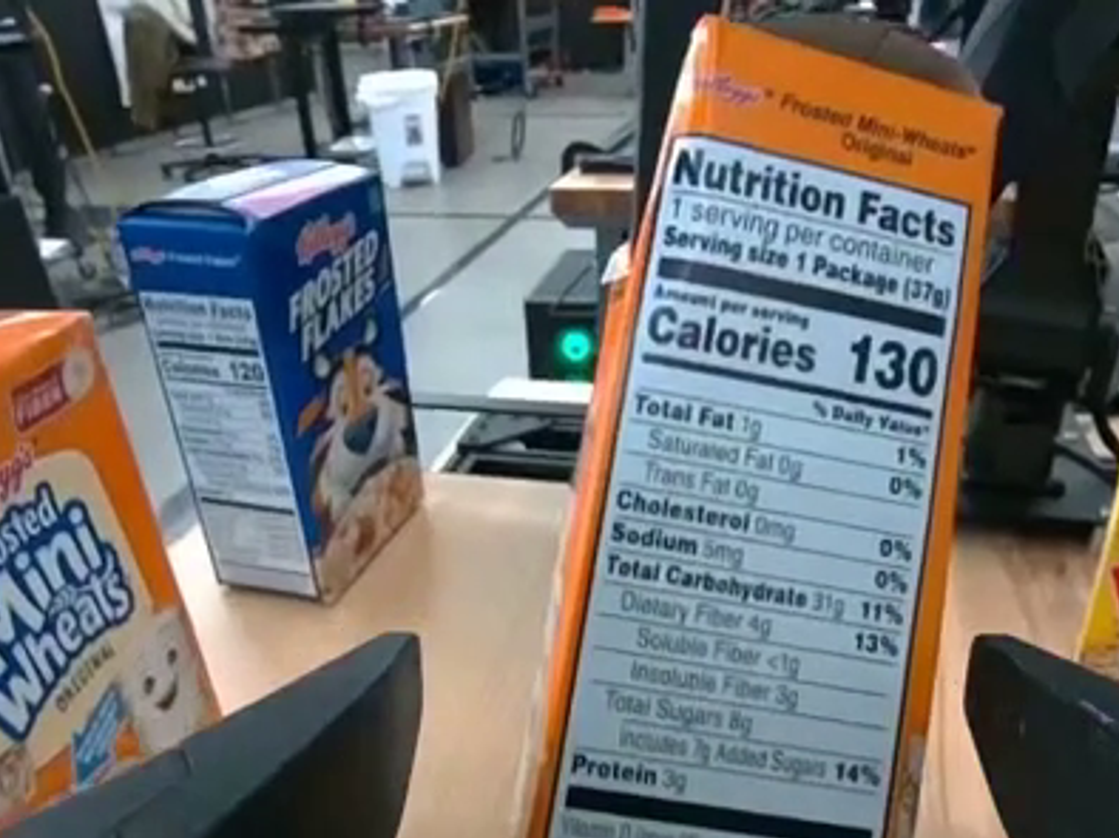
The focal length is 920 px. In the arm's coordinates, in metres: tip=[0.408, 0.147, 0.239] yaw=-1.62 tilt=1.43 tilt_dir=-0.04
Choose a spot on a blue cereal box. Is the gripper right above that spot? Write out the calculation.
Blue cereal box: at (259, 245)
Spot straight below the gripper: (707, 679)
Error right in the image ≈ -0.103 m
Error up in the image ≈ 0.156 m
Image right, in the arm's axes = (cos(yaw), sin(yaw)) = (cos(-1.62), sin(-1.62)) = (-0.049, -0.999)
Image up, in the arm's axes = (-sin(yaw), cos(yaw)) = (0.999, -0.049)
Move = error right × image right + error up × image up = -0.103 × (-0.049, -0.999) + 0.156 × (0.999, -0.049) = (0.161, 0.095) m
New position = tip + move = (0.408, 0.147) + (0.161, 0.095) = (0.569, 0.242) m
Distance to move = √(0.161² + 0.095²) = 0.187 m
Lined up (within 0.02 m)? 0.187 ≥ 0.02, so no
